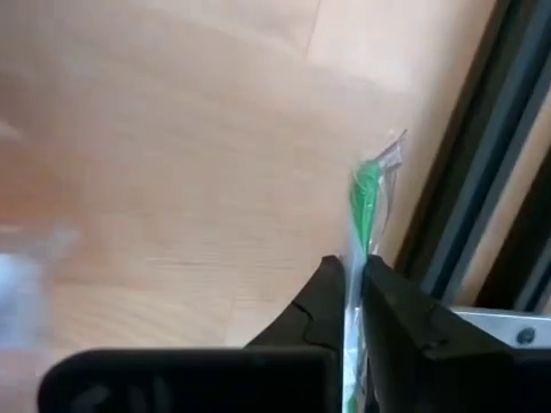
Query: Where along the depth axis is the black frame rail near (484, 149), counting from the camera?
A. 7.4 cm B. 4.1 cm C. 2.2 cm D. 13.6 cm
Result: D. 13.6 cm
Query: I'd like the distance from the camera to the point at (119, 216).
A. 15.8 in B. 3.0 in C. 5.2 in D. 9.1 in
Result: C. 5.2 in
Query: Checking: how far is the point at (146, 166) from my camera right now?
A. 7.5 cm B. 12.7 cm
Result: B. 12.7 cm
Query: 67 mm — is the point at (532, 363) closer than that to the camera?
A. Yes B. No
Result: A. Yes
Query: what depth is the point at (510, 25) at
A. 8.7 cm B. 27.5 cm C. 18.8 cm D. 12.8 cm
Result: D. 12.8 cm
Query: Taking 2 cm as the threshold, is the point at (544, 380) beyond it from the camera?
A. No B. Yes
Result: B. Yes
